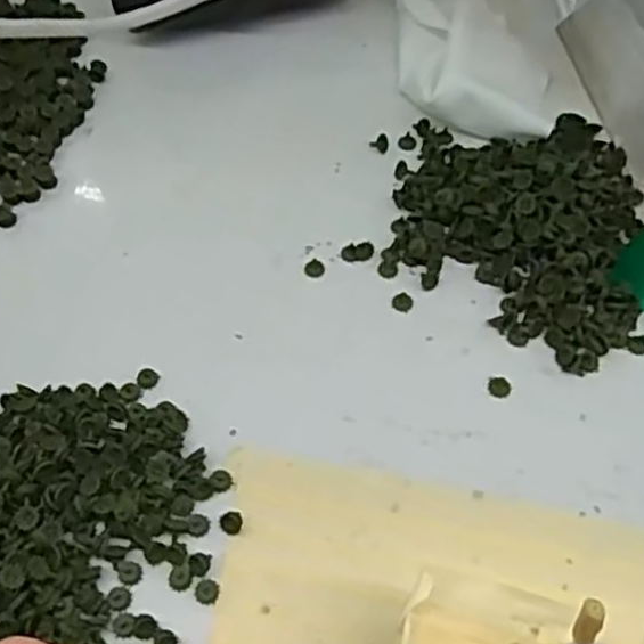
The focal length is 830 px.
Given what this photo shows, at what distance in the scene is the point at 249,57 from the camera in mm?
368

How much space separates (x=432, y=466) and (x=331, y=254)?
0.290ft

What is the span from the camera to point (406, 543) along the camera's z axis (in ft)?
0.83

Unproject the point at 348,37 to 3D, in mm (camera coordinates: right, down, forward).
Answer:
(11, -125, 371)

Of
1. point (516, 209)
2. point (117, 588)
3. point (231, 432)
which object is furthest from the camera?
point (516, 209)

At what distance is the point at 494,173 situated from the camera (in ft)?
1.03

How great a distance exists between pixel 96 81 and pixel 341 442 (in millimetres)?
193

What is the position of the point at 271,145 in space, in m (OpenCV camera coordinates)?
(-0.020, -0.071, 0.338)

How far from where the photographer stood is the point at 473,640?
0.21 m

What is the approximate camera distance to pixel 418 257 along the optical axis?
302mm

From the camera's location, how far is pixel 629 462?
0.27 meters

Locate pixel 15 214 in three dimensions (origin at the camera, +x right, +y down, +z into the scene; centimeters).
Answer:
(-11.8, -4.1, 31.6)

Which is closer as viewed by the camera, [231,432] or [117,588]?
[117,588]

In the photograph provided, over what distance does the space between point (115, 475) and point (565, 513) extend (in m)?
0.14

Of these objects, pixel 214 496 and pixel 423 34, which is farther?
pixel 423 34

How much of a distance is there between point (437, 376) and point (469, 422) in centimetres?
1.9

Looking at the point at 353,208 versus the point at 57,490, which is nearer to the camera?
the point at 57,490

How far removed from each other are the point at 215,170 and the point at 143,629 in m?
0.18

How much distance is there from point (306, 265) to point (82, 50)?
5.90 inches

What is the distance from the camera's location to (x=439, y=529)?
255 mm

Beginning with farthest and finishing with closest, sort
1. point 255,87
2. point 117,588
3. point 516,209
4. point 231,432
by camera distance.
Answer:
point 255,87 > point 516,209 > point 231,432 > point 117,588

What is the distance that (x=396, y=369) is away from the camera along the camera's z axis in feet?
0.93

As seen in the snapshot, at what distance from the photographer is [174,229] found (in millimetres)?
317
